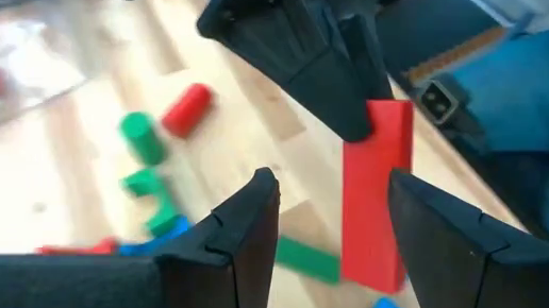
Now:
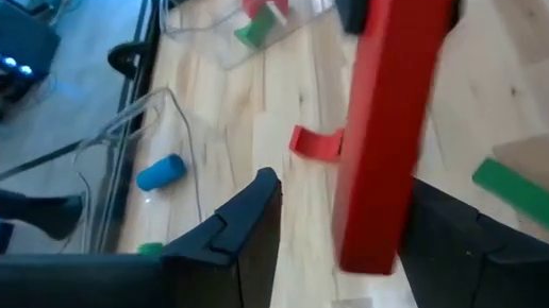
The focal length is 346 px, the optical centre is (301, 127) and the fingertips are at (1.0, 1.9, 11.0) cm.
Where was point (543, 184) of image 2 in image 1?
[314, 244]
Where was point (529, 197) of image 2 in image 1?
[306, 257]
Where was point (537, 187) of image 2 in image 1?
[311, 248]
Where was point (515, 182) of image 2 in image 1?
[294, 247]
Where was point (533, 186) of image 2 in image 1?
[308, 248]
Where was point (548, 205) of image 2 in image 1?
[321, 261]
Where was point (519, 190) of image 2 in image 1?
[299, 254]
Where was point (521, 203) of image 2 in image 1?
[301, 264]
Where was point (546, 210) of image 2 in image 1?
[321, 266]
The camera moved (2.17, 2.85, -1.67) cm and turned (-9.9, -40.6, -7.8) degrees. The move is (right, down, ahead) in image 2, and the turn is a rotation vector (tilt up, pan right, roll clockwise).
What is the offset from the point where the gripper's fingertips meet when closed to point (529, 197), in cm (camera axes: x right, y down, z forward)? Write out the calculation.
In image 1: (306, 257)
Lens distortion: small
Without the rotation = (306, 257) rotated by (9.9, 40.6, 7.8) degrees = (574, 237)
Shift in x = 574 − 529 = 45 px
Pixels from centre = 574 − 301 = 273 px
Depth = (focal length × move right − pixels from centre × move ahead) ÷ shift = (346 × 2.17 − 273 × (-1.67)) ÷ 45 = (750.82 − (-455.91)) ÷ 45 = 1206.73 ÷ 45 = 26.8 cm
Right of the camera ≈ 17.9 cm
Down from the camera ≈ 5.5 cm
From the fingertips = (right, down, depth) − fingertips = (17.9, 5.5, 26.8) − (1.0, 1.9, 11.0) = (16.9, 3.6, 15.8) cm
Between the fingers? no
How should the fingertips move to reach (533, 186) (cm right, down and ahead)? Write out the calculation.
In image 1: (308, 248)
Lens distortion: too large to triangulate
Estimated depth ≈ 27.2 cm
Right of the camera ≈ 18.5 cm
Down from the camera ≈ 4.7 cm
From the fingertips = (right, down, depth) − fingertips = (18.5, 4.7, 27.2) − (1.0, 1.9, 11.0) = (17.5, 2.8, 16.2) cm
Between the fingers? no
